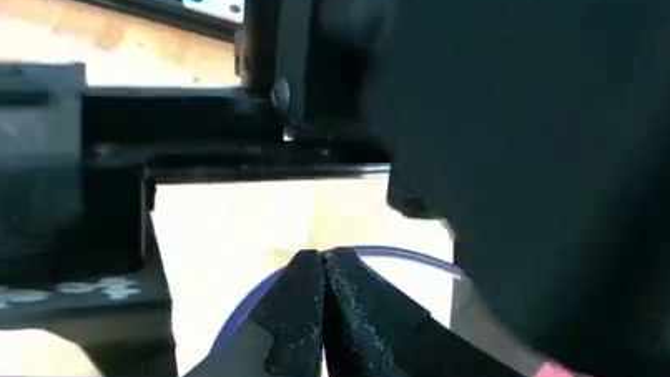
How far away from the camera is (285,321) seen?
0.073 metres

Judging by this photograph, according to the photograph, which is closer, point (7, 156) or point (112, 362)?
point (7, 156)

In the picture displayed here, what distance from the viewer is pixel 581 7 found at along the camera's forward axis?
0.166ft

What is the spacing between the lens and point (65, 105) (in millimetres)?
69

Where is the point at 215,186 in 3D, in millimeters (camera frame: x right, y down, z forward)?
(-74, -1, 326)

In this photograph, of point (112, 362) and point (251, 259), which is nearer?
point (112, 362)

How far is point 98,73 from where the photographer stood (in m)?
0.353

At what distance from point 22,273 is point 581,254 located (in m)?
0.071

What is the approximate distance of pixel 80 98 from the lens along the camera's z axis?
70mm

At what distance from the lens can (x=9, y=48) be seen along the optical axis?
33.5cm

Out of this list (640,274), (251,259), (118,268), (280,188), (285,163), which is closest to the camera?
(640,274)

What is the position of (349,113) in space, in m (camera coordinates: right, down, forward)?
(0.002, -0.013, 0.091)

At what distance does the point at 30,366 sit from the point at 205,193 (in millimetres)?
136

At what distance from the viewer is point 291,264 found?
9.7cm

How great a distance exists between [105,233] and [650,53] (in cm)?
6.9

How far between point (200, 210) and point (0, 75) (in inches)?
9.67

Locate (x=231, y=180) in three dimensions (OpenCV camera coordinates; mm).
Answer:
(-19, -2, 99)

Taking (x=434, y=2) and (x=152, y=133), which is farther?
(x=152, y=133)

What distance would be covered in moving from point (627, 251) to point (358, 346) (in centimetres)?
3.7

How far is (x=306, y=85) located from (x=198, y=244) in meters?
0.223

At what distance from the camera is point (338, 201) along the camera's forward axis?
0.362 m

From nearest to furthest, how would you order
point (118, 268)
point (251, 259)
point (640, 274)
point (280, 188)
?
point (640, 274) < point (118, 268) < point (251, 259) < point (280, 188)

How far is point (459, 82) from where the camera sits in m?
0.061
